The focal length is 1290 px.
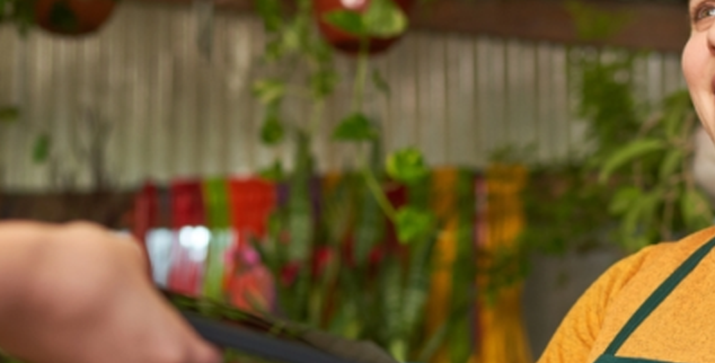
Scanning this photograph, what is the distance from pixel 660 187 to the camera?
348 centimetres

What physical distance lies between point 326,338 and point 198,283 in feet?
16.1

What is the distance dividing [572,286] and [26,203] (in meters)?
2.97

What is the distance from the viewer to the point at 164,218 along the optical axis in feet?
19.9

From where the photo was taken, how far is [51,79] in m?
7.55

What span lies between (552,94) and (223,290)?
8.59 feet

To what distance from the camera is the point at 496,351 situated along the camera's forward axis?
5384mm

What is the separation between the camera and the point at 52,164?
7.18 meters

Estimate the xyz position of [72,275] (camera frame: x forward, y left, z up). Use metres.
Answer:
(0.66, 0.14, -0.05)

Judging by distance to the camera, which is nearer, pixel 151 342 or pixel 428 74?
pixel 151 342

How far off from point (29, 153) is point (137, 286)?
276 inches

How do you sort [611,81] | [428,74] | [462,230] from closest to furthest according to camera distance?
1. [611,81]
2. [462,230]
3. [428,74]

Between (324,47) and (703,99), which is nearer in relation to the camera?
(703,99)

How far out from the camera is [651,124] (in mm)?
3597

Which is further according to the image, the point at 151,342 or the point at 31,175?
the point at 31,175

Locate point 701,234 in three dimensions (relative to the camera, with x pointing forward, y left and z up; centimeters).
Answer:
(156, -42, -6)

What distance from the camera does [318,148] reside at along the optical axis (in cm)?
709

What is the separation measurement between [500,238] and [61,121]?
10.2 feet

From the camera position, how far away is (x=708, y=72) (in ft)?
4.80

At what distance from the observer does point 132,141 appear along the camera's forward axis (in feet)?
24.2

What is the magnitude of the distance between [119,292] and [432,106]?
640cm

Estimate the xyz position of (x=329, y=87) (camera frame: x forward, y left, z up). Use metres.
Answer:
(3.73, 0.08, 0.27)

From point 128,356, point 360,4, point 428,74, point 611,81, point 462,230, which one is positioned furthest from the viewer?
point 428,74
